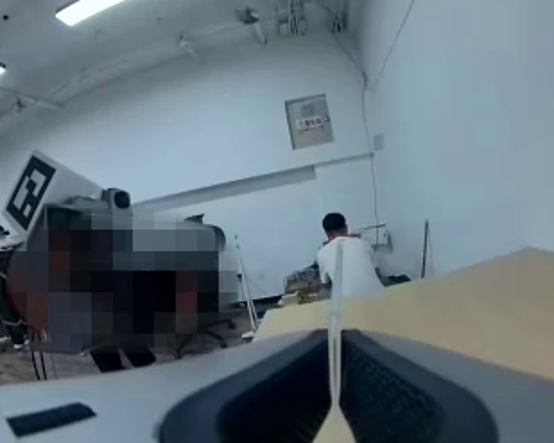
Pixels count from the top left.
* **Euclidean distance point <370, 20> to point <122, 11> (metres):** 2.42
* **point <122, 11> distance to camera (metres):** 2.20
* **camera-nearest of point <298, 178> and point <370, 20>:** point <370, 20>
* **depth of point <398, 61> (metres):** 1.56
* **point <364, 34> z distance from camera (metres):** 2.14
